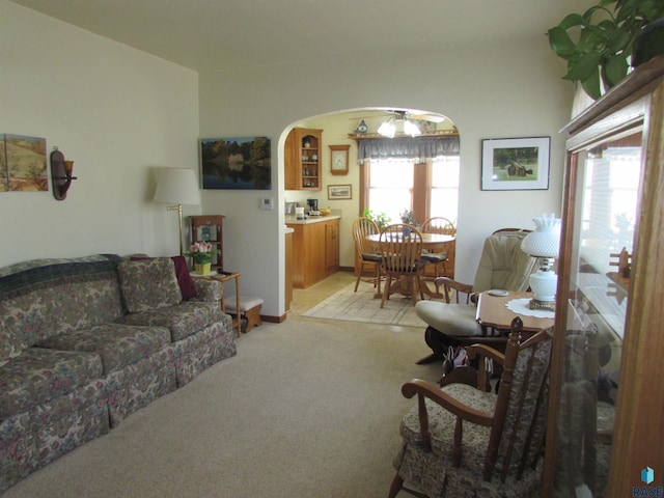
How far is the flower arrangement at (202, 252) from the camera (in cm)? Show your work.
Edges: (187, 252), (219, 252)
Real size ≈ 29.7 cm
Size in the image = 219 - 187 = 32 px
Focal length ≈ 460 px
Depth = focal length × real size / size in the image = 460 × 29.7 / 32 = 426.9 cm
